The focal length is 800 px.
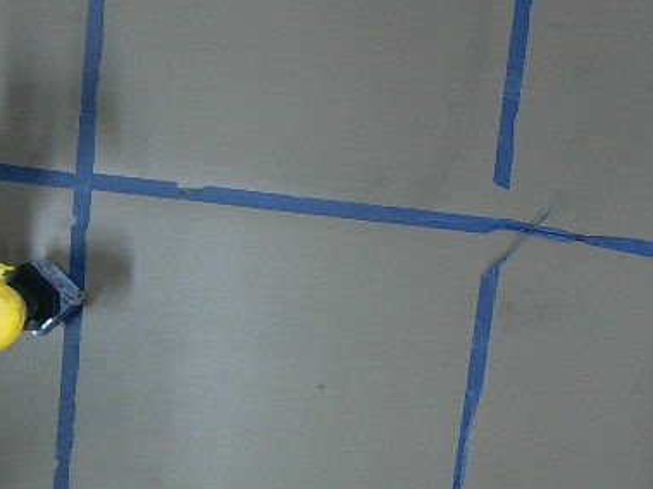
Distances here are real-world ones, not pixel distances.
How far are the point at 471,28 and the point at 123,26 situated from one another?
0.648 ft

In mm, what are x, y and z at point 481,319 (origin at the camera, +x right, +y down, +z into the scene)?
(92, 45, 468)

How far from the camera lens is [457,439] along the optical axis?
478 millimetres

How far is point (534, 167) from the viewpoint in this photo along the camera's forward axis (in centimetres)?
45.5

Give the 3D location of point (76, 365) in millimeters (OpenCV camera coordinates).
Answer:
(-147, 72, 494)

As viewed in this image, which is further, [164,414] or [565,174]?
[164,414]

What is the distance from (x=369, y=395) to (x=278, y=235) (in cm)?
11.0

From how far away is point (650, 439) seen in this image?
46.7cm

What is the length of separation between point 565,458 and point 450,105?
0.223 metres

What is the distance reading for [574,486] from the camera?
1.554 ft

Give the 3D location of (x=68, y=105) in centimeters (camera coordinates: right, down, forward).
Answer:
(-14.7, -7.9, 47.7)

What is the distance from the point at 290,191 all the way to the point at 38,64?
15.9cm

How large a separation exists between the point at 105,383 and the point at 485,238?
24.2 cm

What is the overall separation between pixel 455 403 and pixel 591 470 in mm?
93

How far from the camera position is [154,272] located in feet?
1.586

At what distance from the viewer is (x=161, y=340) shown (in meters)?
0.487

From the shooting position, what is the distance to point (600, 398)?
46.7 cm

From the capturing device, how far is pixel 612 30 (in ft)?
1.453

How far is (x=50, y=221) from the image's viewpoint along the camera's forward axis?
1.593 feet

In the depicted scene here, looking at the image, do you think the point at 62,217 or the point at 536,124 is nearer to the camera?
the point at 536,124
